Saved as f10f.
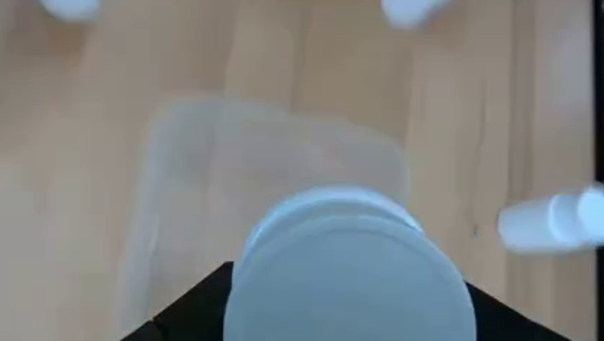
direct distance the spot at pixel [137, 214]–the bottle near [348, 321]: 232 millimeters
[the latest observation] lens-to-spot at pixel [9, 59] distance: 272 millimeters
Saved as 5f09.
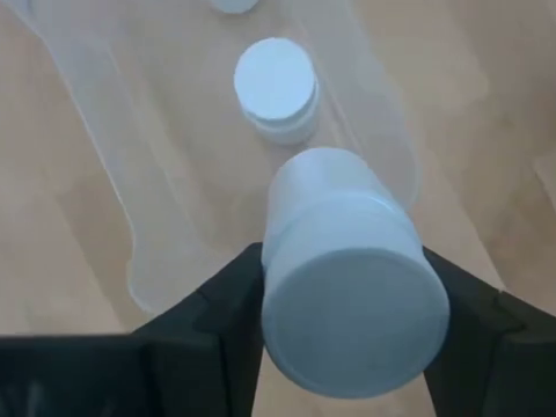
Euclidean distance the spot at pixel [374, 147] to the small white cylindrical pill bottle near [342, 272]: 176 millimeters
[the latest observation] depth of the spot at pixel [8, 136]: 261 millimeters
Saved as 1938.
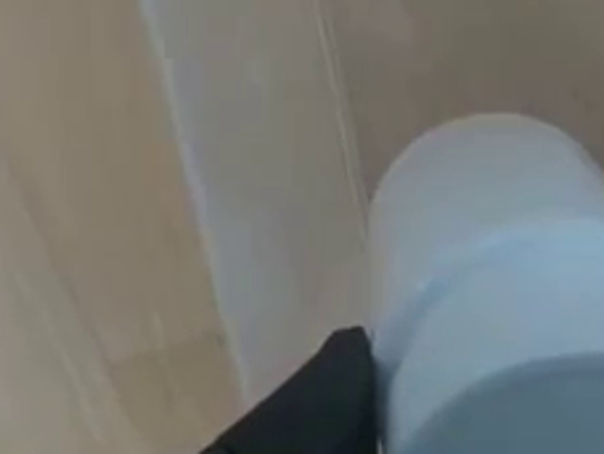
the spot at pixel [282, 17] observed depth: 150 millimeters
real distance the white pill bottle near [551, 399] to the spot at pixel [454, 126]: 78 millimeters
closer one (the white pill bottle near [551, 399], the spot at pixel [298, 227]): The white pill bottle near [551, 399]
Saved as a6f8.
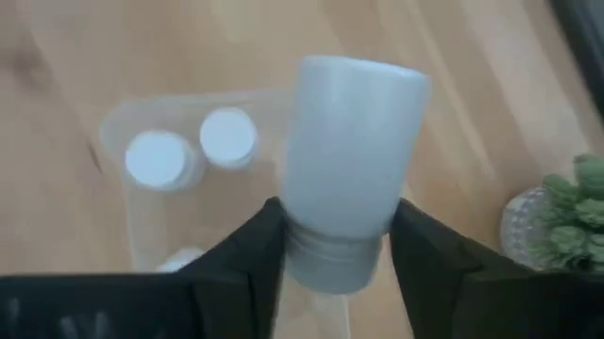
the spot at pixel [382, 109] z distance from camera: 81 millimeters
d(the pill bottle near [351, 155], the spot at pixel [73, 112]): 267 millimeters
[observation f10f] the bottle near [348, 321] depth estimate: 73 millimeters
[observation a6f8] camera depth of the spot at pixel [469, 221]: 307 millimeters
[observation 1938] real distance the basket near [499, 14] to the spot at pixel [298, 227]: 53 millimeters
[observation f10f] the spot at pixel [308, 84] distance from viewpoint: 339 millimeters
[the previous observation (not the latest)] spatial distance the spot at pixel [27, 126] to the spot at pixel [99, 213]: 20 millimeters
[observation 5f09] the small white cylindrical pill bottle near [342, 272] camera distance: 70 millimeters
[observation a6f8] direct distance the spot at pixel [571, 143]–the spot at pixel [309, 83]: 379 millimeters
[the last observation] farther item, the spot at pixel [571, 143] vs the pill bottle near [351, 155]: The spot at pixel [571, 143]
